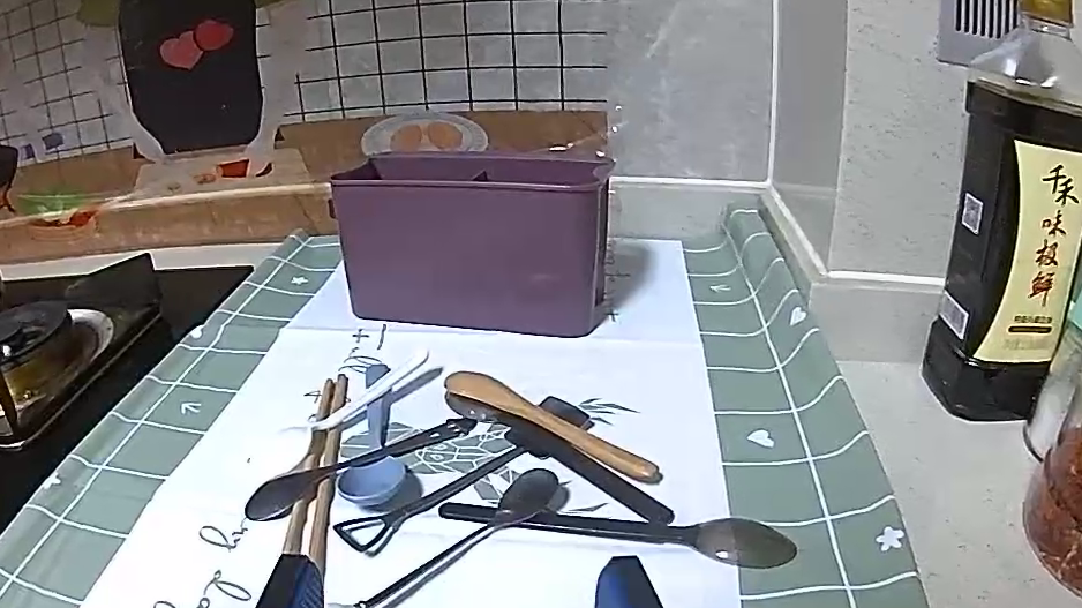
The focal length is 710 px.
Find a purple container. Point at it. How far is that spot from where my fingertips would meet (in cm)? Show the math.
Where the fingertips would meet: at (465, 587), depth ≈ 12.9 cm
Purple container: at (445, 240), depth ≈ 46.7 cm
Forward = object depth − fingertip depth = 46.7 − 12.9 = 33.8 cm
Right of the fingertips ≈ -1.0 cm
Down from the fingertips ≈ -13.8 cm
Distance = √(forward² + right² + down²) = √(33.8² + (-1.0)² + (-13.8)²) = 36.5 cm
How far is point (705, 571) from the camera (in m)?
0.293
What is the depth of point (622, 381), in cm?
43.0
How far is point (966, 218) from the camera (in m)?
0.330
